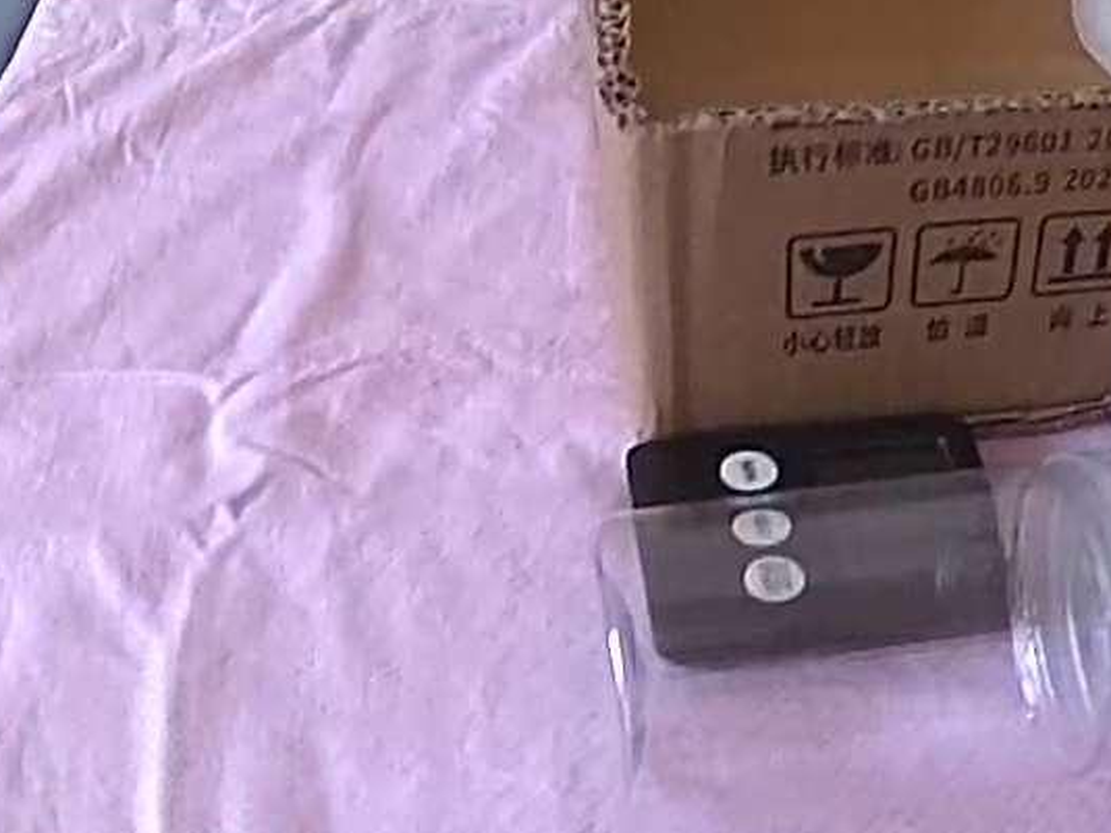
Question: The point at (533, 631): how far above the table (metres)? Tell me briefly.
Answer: Its height is 0.000 metres.

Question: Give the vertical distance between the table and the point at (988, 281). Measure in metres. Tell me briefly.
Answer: Its height is 0.039 metres.

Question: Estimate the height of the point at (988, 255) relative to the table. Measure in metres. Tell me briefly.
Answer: Its height is 0.045 metres.

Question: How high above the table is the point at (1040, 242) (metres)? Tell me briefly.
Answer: It's 0.047 metres up.

